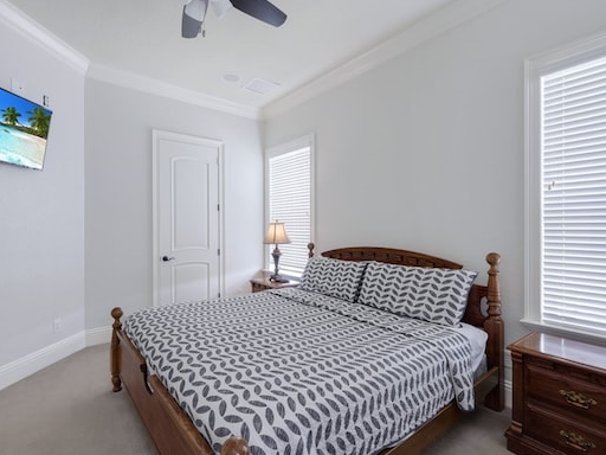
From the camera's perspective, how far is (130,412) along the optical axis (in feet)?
6.76

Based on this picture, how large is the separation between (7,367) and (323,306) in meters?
2.65

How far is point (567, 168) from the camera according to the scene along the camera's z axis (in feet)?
7.06

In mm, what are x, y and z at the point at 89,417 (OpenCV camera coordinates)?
(-1478, 1313, 1979)

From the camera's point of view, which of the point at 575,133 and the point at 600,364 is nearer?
the point at 600,364

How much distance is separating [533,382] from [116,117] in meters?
4.25

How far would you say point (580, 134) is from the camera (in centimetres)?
211

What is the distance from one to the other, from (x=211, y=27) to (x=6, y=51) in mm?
1677

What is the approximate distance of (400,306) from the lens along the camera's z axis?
2420 millimetres

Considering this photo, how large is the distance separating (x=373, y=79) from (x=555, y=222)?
6.59 ft

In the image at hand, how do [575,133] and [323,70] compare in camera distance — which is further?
[323,70]

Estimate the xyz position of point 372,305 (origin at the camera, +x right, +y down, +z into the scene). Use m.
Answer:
(0.55, 0.63, 2.58)

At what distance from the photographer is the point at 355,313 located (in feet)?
7.78

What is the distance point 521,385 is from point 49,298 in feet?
12.3

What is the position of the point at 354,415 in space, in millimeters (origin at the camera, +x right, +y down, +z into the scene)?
(209, 789, 1313)

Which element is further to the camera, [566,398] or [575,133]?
[575,133]

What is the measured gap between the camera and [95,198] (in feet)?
10.5

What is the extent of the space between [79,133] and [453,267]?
3800mm

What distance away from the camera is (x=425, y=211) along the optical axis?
2.83 metres

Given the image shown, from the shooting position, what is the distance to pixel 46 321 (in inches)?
106

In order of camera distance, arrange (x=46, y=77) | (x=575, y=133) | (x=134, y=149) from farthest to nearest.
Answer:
(x=134, y=149), (x=46, y=77), (x=575, y=133)

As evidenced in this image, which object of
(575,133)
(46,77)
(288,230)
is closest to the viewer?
(575,133)

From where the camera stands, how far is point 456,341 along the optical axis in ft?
6.54
